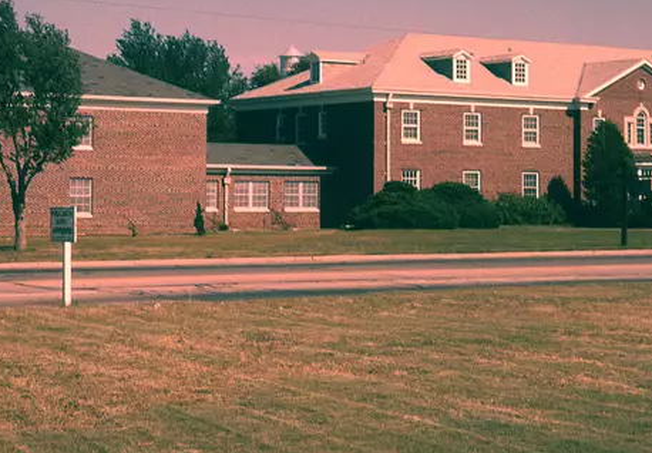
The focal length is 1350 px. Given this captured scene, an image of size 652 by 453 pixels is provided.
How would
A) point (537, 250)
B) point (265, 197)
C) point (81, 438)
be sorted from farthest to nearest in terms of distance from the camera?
1. point (265, 197)
2. point (537, 250)
3. point (81, 438)

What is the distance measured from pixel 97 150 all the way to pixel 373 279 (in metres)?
27.4

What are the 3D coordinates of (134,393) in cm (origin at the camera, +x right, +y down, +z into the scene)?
(-180, 157, 1294)

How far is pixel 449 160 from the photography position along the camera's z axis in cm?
6434

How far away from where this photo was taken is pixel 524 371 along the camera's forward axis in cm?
1432

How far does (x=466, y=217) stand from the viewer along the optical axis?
59.9 metres

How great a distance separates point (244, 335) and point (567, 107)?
52.7 meters

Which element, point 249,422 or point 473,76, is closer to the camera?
point 249,422

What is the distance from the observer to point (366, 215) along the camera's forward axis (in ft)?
193

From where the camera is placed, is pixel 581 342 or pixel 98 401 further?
pixel 581 342

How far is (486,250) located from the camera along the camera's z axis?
42253 mm

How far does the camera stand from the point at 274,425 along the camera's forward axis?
11345mm

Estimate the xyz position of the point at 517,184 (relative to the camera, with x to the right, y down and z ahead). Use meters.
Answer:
(9.49, -2.07, 66.35)

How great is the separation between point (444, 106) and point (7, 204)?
2192 cm

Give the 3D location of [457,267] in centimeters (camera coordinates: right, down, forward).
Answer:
(335, 103, 3424)

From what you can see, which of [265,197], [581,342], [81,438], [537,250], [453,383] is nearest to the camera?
[81,438]

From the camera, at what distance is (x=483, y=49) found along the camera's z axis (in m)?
71.3

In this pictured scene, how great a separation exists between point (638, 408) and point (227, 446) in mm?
3851

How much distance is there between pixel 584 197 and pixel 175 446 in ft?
194

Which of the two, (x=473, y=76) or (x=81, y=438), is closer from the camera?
(x=81, y=438)

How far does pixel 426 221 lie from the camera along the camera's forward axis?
57.9 m

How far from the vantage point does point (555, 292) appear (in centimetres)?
2444

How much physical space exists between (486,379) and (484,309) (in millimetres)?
7425
